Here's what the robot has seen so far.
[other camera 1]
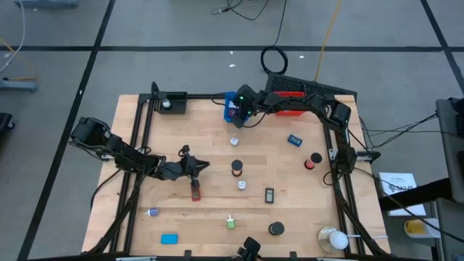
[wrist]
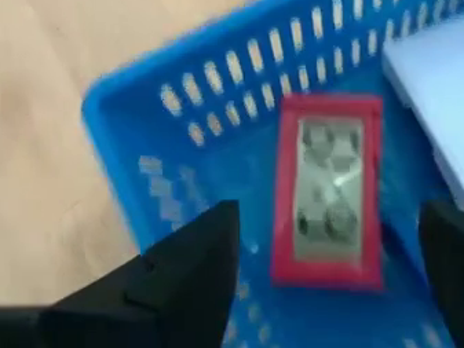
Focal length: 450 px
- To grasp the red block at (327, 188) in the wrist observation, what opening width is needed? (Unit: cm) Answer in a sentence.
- The red block at (327, 188) in the wrist observation has a width of 3.1 centimetres.
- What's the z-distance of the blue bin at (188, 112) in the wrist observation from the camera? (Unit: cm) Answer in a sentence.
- The blue bin at (188, 112) in the wrist observation lies at roughly 13.5 centimetres from the camera.
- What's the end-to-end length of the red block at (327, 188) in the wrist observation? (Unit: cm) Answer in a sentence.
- The longest visible dimension of the red block at (327, 188) in the wrist observation is 6.0 centimetres.
